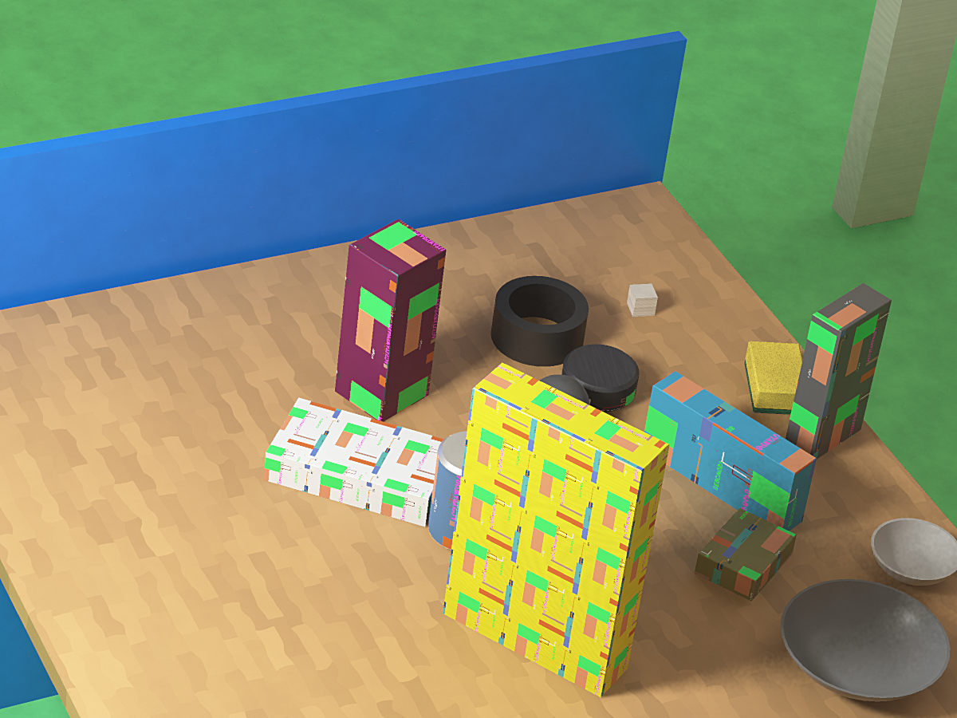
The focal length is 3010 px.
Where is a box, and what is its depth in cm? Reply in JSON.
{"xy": [553, 527], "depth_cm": 290.2}
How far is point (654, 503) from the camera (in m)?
2.871
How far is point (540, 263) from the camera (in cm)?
354.2
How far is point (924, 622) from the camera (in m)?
3.075
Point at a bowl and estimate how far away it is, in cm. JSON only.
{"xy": [915, 551], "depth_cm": 319.9}
